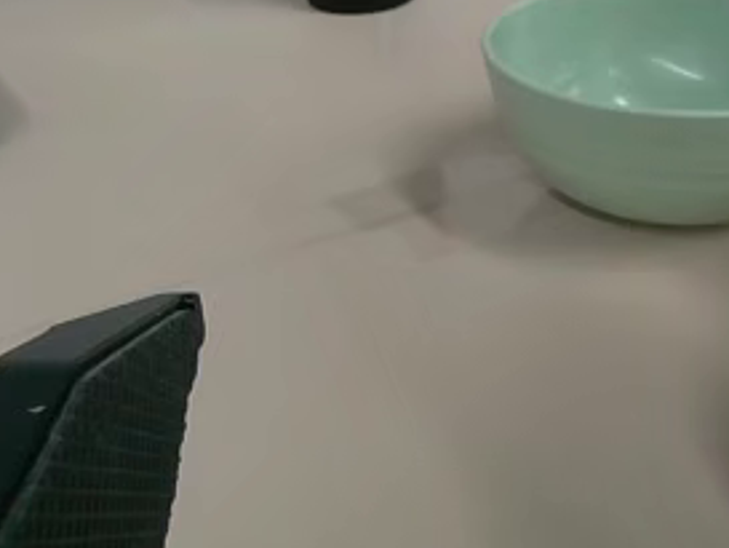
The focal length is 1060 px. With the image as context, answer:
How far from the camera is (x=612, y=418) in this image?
0.899ft

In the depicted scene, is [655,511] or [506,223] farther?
[506,223]

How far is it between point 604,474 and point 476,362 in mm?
58

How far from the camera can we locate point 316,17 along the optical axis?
1.931 ft

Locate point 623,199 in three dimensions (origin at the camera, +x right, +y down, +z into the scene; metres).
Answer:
(0.083, -0.024, 0.334)

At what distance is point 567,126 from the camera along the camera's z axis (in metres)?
0.32

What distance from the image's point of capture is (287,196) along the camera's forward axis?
15.81 inches

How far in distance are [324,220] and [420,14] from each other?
234mm

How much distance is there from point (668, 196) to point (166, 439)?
10.27 inches

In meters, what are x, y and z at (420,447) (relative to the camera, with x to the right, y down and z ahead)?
(0.015, 0.044, 0.273)

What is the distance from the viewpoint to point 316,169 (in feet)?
1.37

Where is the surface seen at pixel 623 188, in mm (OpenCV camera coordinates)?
(82, -27, 328)

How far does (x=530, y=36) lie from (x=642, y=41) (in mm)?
57

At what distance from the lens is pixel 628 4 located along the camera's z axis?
405 mm

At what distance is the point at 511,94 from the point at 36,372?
0.27 meters

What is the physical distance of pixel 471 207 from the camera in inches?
14.97

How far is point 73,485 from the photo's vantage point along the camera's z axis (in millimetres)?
73

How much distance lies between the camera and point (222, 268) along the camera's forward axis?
1.188ft

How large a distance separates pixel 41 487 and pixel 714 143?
0.27m
